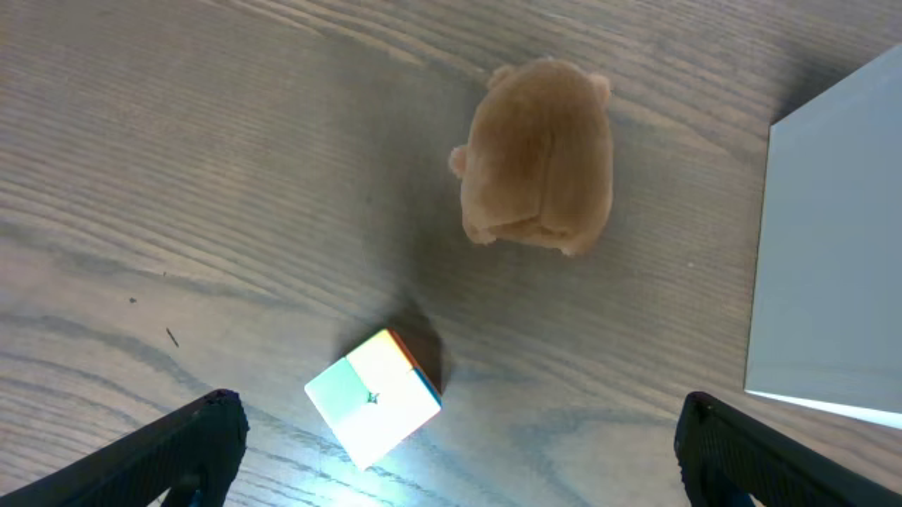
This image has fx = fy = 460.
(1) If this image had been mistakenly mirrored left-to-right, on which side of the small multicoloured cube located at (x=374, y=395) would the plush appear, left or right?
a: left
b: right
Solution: a
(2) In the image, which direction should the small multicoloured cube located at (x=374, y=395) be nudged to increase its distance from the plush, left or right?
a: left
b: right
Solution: a
